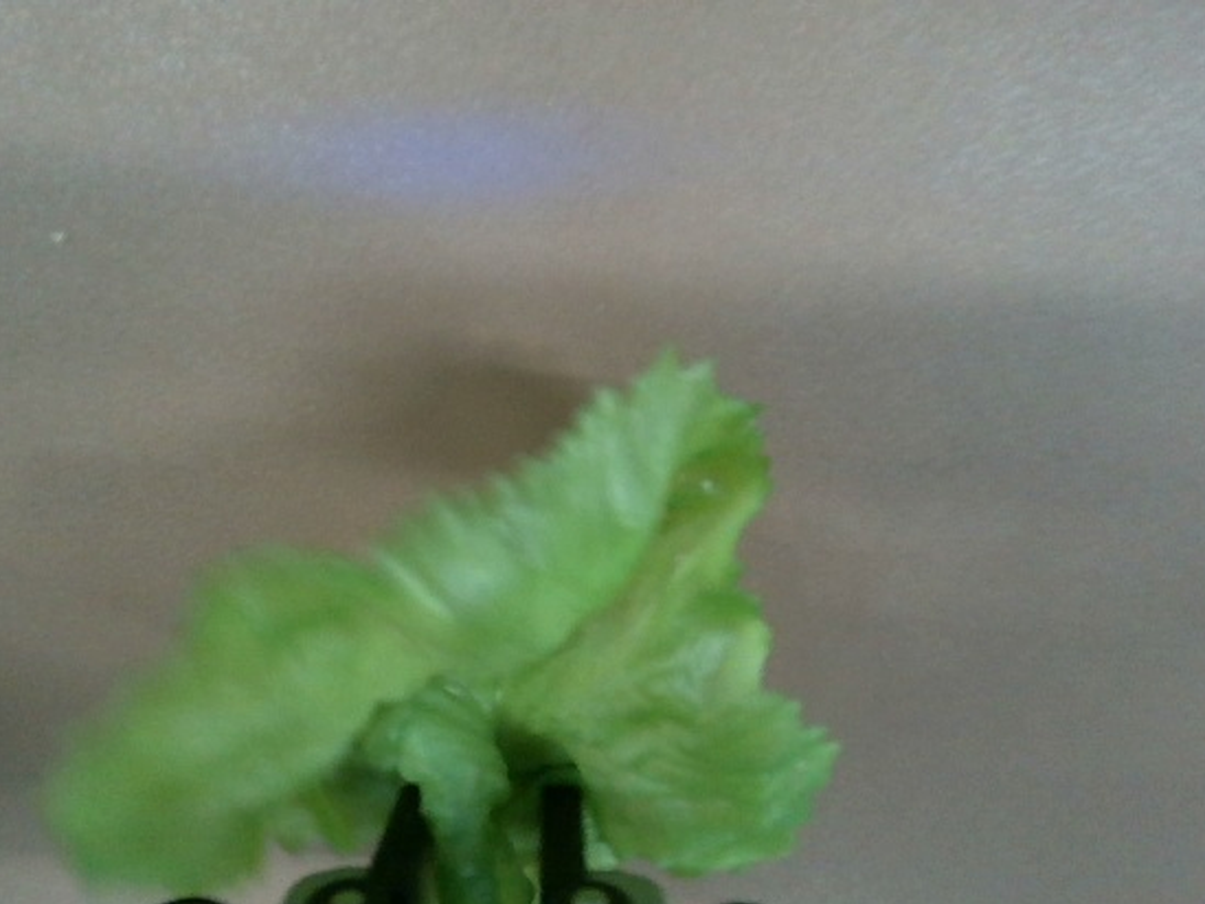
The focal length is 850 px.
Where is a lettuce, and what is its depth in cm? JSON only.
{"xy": [556, 619], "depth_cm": 12.1}
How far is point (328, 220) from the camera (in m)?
0.118
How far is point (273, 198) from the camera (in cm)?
11.7
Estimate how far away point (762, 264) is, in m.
0.122
